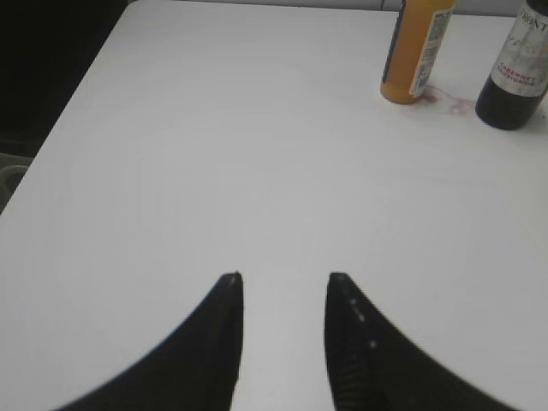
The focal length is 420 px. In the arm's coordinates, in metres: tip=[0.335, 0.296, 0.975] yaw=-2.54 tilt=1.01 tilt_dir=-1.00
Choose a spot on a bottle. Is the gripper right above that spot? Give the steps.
Bottle: at (423, 20)
Spot straight below the gripper: below the picture
Error right in the picture ≈ 0.146 m
Error up in the picture ≈ 0.347 m
Picture right, in the arm's axes = (cos(yaw), sin(yaw)) = (cos(-2.54), sin(-2.54)) = (-0.824, -0.566)
Picture up, in the arm's axes = (-sin(yaw), cos(yaw)) = (0.566, -0.824)
Move = error right * picture right + error up * picture up = 0.146 * (-0.824, -0.566) + 0.347 * (0.566, -0.824) = (0.076, -0.369) m
Target = tip + move = (0.335, 0.296) + (0.076, -0.369) = (0.411, -0.073) m
Distance to move = sqrt(0.076^2 + (-0.369)^2) = 0.377 m
Lined up (within 0.02 m)? 0.377 >= 0.02, so no
